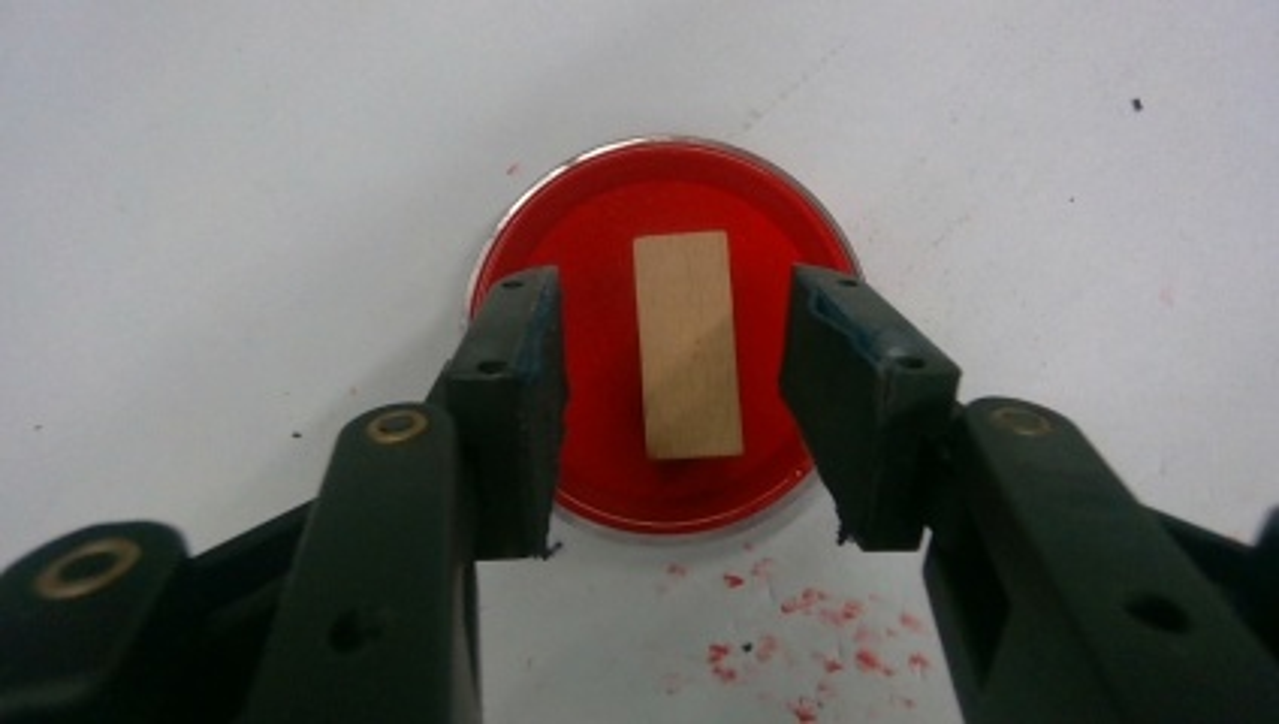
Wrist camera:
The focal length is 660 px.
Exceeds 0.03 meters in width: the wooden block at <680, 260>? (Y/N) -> N
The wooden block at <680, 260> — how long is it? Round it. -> 0.04 meters
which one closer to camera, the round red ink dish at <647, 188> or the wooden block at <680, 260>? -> The wooden block
